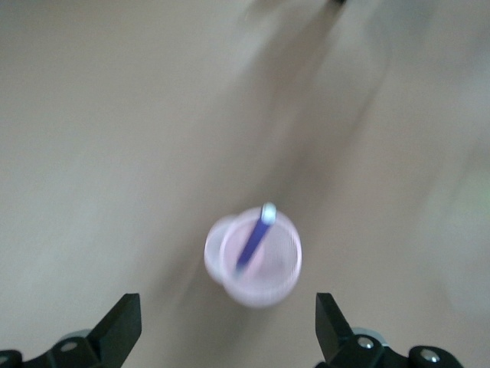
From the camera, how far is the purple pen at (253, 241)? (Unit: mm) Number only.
324

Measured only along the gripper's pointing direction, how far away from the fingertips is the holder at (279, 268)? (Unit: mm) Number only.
225

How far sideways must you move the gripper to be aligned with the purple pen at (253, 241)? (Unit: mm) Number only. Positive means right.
17

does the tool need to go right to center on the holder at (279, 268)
yes

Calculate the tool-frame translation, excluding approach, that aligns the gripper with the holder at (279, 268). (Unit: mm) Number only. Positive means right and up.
[52, -66]

